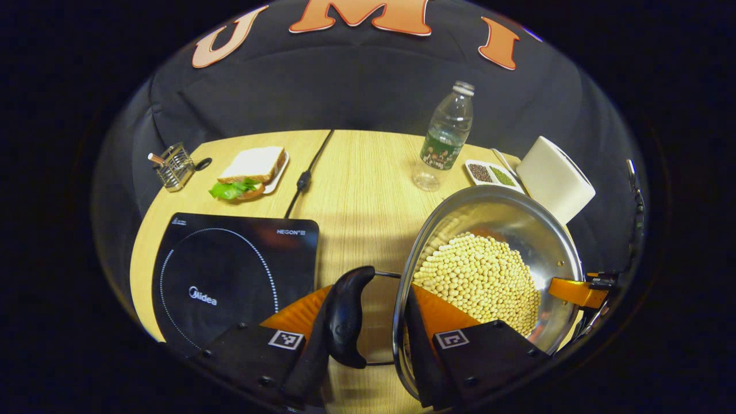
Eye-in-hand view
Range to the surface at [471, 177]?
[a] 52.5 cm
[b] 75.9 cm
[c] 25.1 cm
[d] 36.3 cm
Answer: d
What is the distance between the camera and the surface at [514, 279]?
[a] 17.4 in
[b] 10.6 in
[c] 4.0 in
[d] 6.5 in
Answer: d
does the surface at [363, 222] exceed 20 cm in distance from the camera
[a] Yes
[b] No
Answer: a
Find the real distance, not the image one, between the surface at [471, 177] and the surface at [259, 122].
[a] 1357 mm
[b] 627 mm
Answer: b
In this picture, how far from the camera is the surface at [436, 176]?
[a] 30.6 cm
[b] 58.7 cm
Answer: a
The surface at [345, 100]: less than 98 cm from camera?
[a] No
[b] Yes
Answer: b
